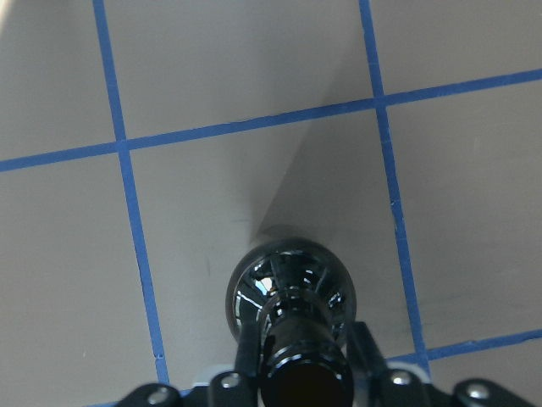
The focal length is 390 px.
Q1. Is the spot at <17, 19> out past 20 centimeters from the camera?
A1. Yes

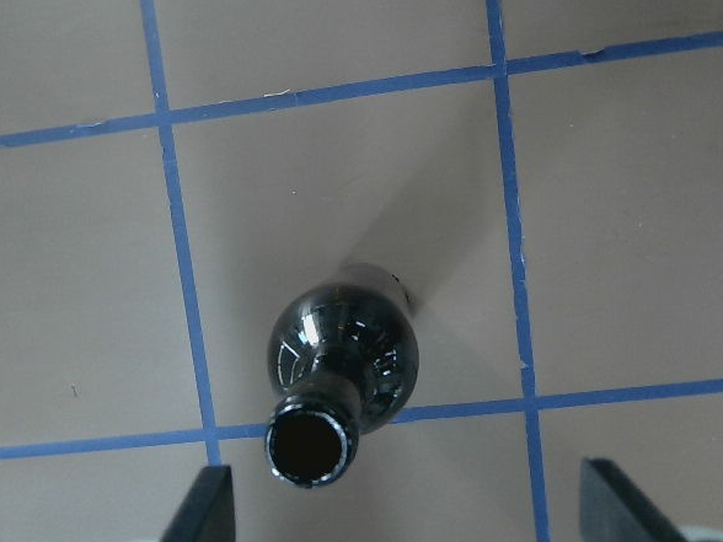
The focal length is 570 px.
Q2. Is the spot at <80, 6> out past 90 centimeters from the camera?
A2. No

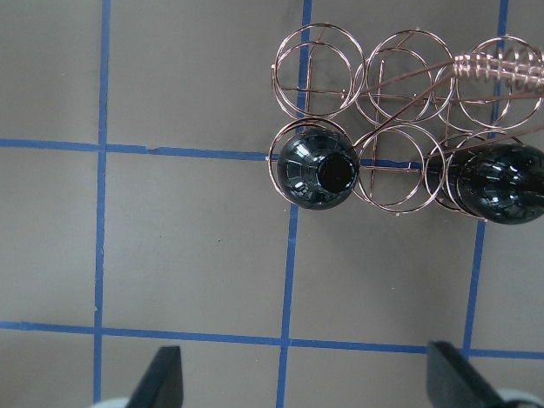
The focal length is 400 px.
Q3. Is the spot at <407, 275> out past 100 centimeters from the camera?
A3. No

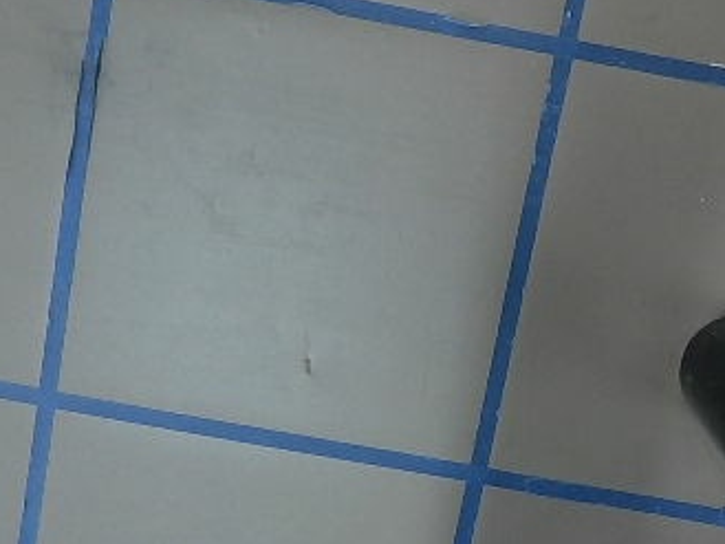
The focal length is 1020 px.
Q4. Is the spot at <349, 379> out past 72 centimeters from the camera?
A4. No

